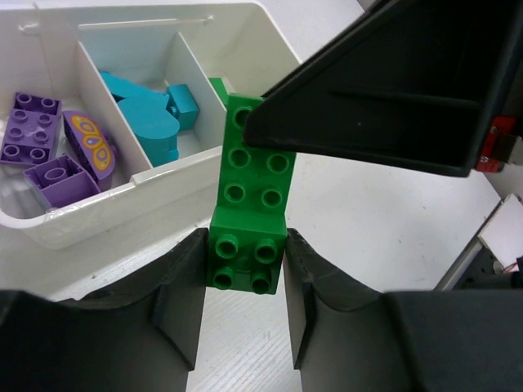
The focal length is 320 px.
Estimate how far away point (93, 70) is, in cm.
23.4
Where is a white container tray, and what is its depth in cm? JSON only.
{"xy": [158, 45], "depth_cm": 28.6}
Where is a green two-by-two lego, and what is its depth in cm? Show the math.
Position in the image: (248, 234)
Edges: (218, 190), (286, 199)
Apparent size = sqrt((286 - 218)^2 + (199 - 190)^2) = 69 px
Real size: about 3.0 cm
Distance = focal length * real size / apparent size = 320 * 3.0 / 69 = 13.9 cm
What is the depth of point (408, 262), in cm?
40.4
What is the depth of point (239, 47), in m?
0.347
